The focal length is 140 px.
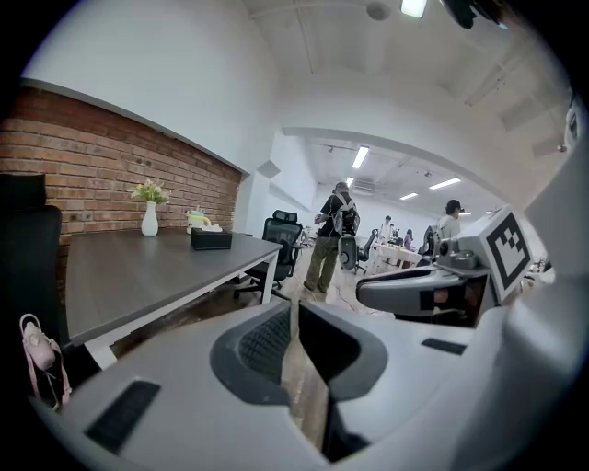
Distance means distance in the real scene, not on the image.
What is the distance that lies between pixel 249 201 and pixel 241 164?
1.451ft

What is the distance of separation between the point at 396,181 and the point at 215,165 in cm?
557.9

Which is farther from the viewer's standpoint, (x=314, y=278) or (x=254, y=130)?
(x=314, y=278)

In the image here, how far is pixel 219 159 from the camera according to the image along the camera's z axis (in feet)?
3.73

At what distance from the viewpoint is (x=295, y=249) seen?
142.9 centimetres

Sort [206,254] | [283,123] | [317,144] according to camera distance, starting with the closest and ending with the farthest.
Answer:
[206,254], [283,123], [317,144]

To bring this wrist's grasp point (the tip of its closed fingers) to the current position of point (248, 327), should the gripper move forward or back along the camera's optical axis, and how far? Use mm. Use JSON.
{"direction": "back", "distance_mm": 39}

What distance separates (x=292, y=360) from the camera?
85.0 centimetres

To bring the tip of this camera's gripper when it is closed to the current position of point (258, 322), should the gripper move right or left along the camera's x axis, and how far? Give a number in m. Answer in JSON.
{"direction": "left", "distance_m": 0.031}

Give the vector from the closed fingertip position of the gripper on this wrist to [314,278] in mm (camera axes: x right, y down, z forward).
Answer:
(280, 566, 1861)

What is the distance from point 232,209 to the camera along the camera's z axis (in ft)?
5.32

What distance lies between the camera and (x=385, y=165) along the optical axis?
135.83 inches

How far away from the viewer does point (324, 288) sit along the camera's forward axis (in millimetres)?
1993

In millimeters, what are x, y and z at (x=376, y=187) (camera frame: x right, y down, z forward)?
(3149, -1878, 4709)

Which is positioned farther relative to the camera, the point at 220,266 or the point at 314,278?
the point at 314,278

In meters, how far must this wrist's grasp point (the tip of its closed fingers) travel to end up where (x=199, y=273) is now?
0.47

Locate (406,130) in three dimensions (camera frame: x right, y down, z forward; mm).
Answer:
(1316, -1252, 1129)

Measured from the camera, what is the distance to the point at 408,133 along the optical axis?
1129 millimetres

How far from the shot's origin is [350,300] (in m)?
1.88

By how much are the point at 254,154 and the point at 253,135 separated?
21.9 centimetres

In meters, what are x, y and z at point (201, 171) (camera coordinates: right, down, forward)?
(-0.843, -0.584, 1.050)

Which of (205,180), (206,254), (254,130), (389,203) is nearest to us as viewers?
(206,254)

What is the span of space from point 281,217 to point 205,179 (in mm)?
1051

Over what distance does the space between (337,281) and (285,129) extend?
2.61 m

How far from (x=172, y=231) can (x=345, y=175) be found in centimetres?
549.7

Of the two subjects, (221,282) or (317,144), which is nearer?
(221,282)

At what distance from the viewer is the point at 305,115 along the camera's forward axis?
4.678 feet
